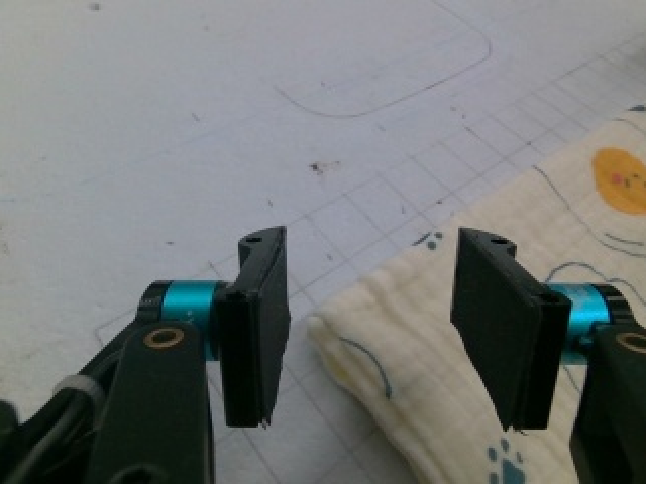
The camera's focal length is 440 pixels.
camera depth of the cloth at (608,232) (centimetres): 18.1
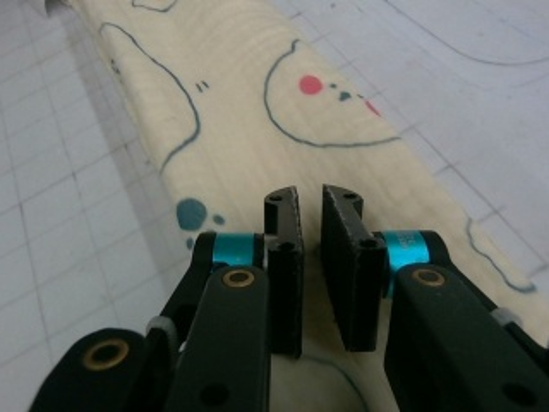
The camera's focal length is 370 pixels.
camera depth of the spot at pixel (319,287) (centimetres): 9.5
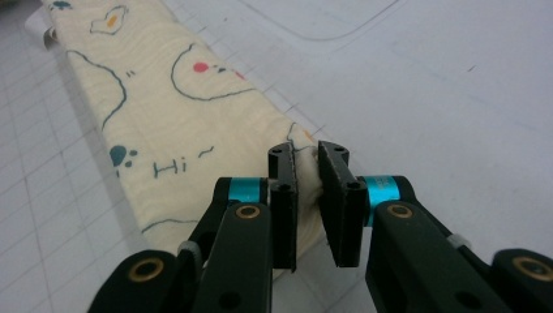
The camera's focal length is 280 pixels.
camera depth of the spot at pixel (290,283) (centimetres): 10.5
